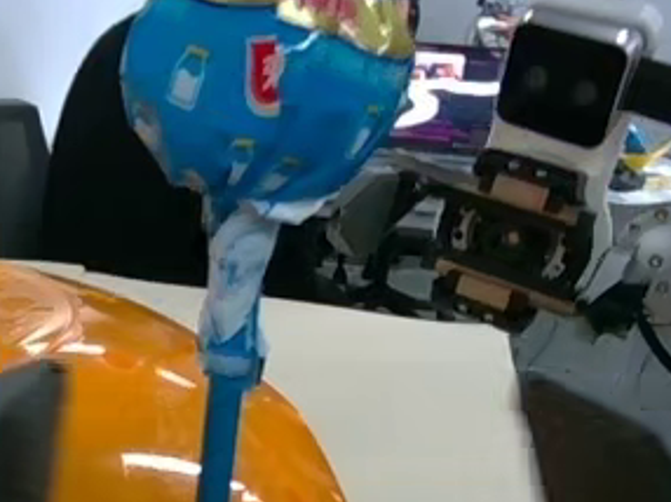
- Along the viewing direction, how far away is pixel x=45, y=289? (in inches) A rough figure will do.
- 8 inches
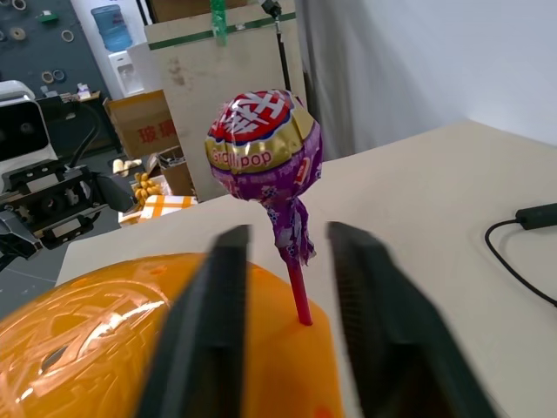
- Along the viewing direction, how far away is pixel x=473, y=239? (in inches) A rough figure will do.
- 16 inches
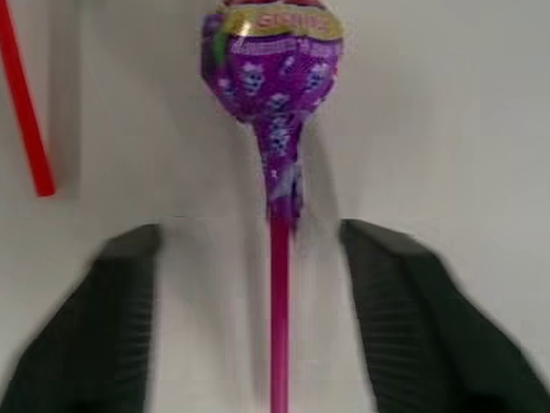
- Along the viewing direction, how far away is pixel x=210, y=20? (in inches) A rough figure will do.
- 3 inches
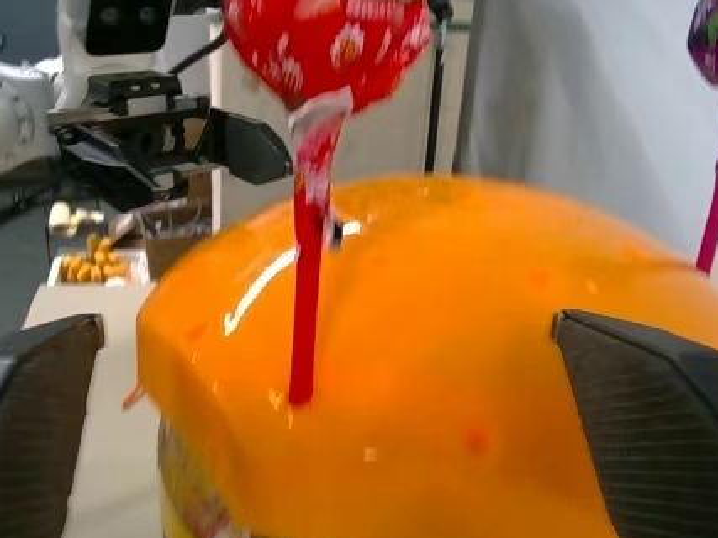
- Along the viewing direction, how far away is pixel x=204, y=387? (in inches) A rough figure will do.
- 5 inches
